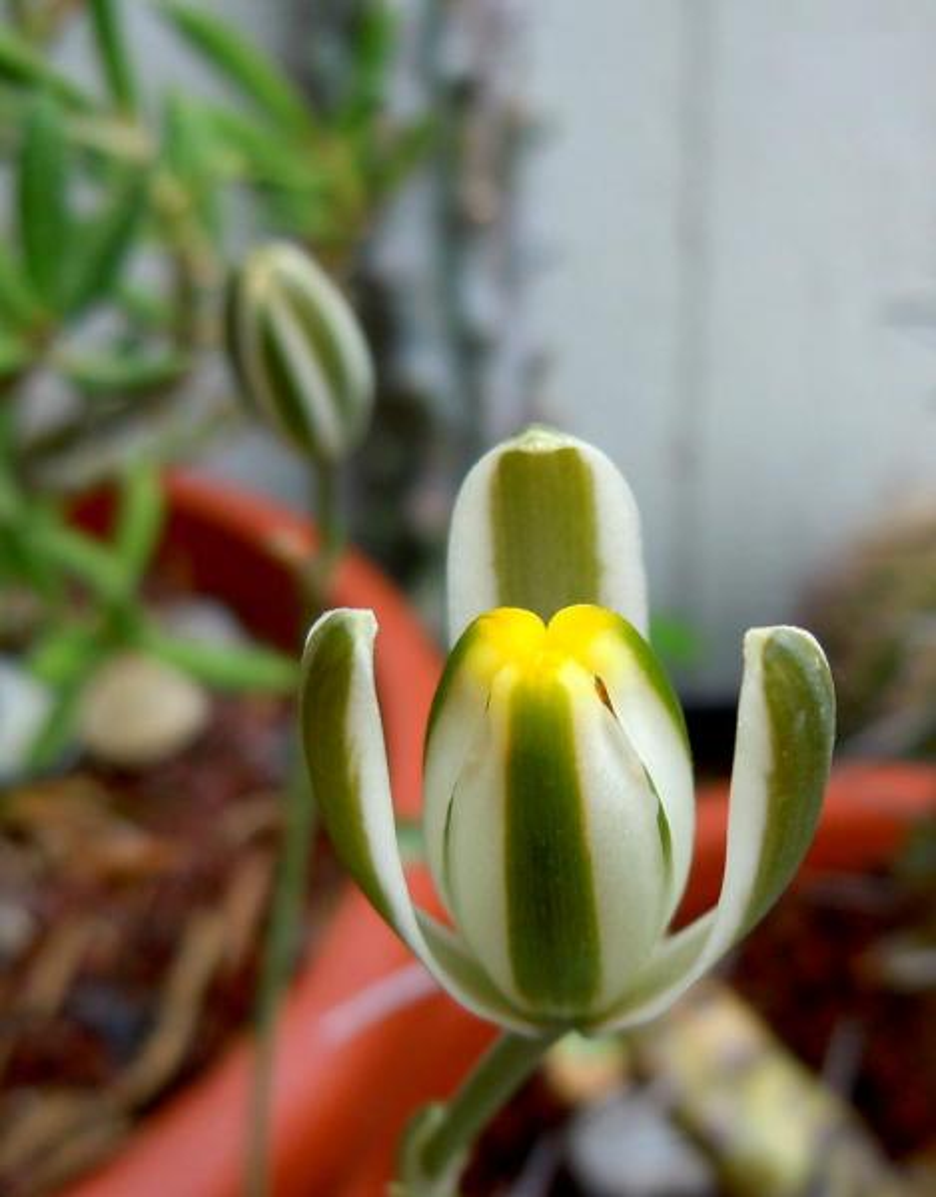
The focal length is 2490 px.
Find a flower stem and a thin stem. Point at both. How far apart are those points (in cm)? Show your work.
Flower stem: pixel (326, 539), depth ≈ 19.2 cm
Thin stem: pixel (276, 970), depth ≈ 18.1 cm
Difference across the image ≈ 3.2 cm
Depth difference = 19.2 − 18.1 = 1.1 cm
Straight-line distance = √(difference across the image² + depth difference²) = √(3.2² + 1.1²) = 3.4 cm
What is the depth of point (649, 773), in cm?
13.6
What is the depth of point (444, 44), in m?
0.275
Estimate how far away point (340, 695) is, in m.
0.132
